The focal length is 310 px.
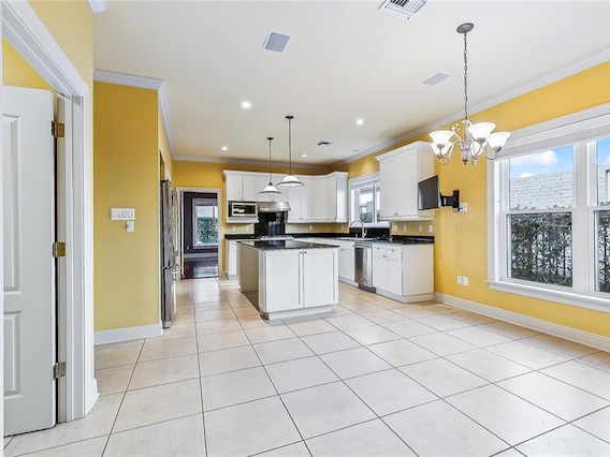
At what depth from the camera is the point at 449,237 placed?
4.59 m

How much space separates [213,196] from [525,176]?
885cm

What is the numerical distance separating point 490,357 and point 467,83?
2855 mm

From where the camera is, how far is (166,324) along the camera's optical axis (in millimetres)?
3723

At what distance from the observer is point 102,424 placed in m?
1.95

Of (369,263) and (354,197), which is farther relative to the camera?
(354,197)

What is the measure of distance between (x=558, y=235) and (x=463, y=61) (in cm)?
215

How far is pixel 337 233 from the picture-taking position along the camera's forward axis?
27.0ft

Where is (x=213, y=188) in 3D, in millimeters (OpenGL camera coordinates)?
(-2116, 937, -7350)

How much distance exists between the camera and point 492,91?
3638 mm

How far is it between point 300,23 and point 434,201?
294cm

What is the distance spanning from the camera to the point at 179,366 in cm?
272

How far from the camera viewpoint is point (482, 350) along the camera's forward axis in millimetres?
2916

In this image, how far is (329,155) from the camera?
7132 millimetres

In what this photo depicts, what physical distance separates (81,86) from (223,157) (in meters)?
5.31

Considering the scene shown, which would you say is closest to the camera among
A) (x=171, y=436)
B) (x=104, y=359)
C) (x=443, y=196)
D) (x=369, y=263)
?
(x=171, y=436)

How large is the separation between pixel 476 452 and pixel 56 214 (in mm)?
2716

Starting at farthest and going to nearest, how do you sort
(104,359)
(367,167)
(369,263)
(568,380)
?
(367,167) > (369,263) > (104,359) > (568,380)

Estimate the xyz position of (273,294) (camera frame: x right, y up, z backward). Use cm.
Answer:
(-39, -83, -394)

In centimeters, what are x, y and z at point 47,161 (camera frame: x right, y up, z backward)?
(-150, 39, -189)

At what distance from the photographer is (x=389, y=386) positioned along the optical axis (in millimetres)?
2296

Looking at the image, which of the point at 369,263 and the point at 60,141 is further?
the point at 369,263

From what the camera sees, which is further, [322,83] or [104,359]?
[322,83]
